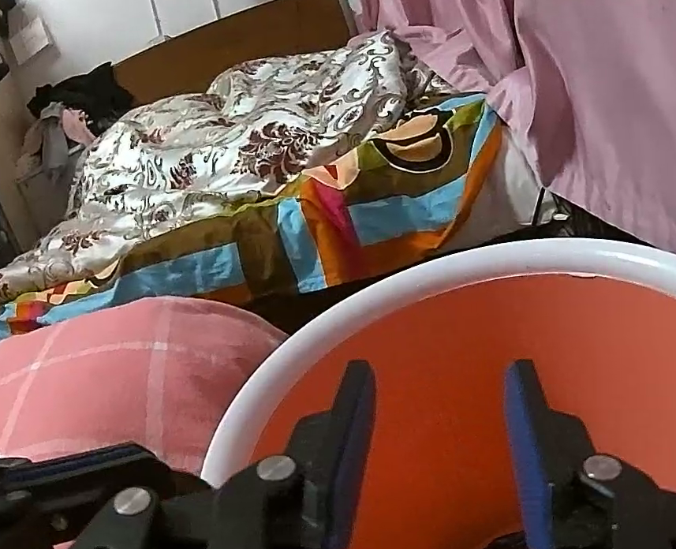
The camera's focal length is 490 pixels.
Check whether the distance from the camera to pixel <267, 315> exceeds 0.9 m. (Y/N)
N
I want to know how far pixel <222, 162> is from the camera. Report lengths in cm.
90.4 cm
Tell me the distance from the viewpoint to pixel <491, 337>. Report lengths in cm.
30.0 cm
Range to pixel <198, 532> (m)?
0.070 m
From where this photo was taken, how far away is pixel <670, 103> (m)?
0.340 m
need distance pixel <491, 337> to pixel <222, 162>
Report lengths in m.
0.732 m
